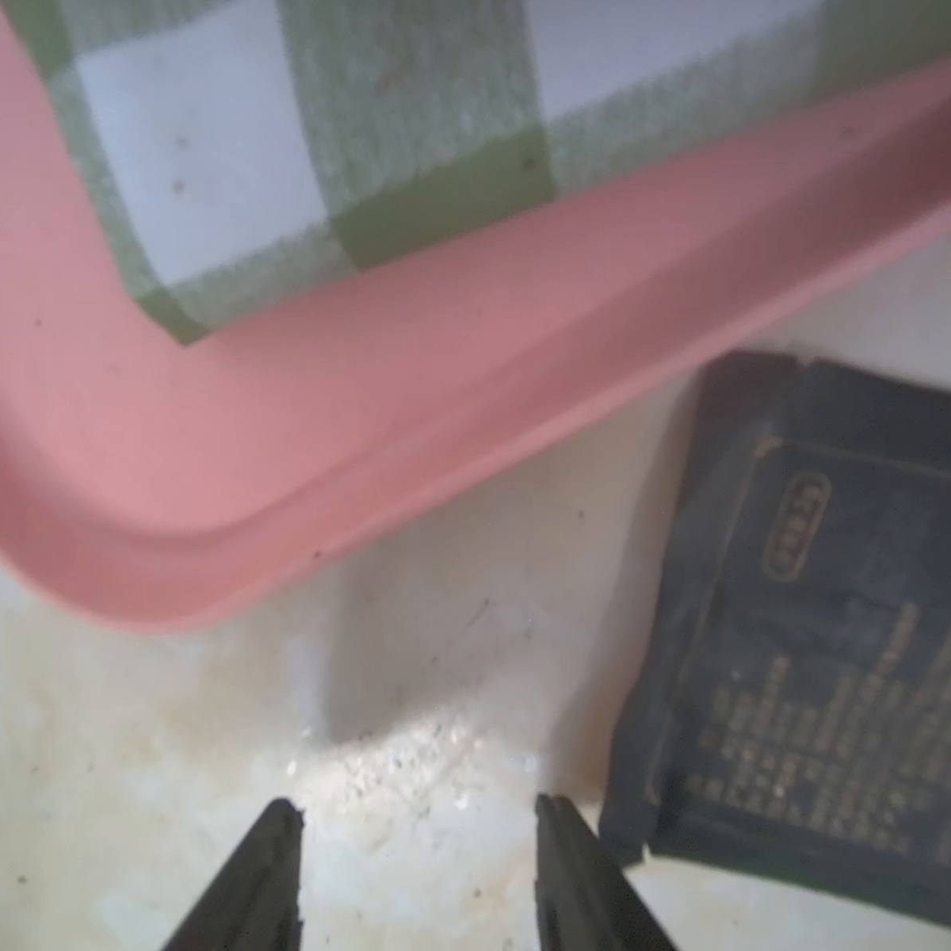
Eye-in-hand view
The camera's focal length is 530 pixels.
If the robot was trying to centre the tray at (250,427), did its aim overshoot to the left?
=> no
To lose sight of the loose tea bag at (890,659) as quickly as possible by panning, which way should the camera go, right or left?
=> left
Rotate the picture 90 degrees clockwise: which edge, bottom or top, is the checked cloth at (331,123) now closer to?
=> top
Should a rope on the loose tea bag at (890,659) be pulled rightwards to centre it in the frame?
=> no
